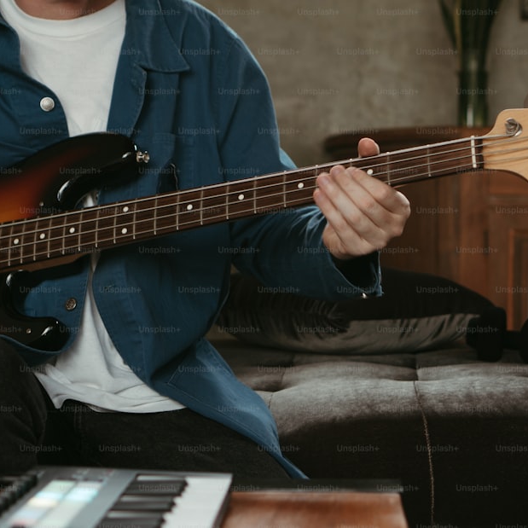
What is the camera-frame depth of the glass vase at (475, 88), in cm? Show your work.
Edge pixels: (473, 49), (473, 127)
Physical size parallel to the image plane ~ 30.3 cm
Size in pixels = 127 - 49 = 78 px
Focal length ~ 790 px
Distance from the camera = focal length * physical size / size in pixels = 790 * 30.3 / 78 = 306.9 cm
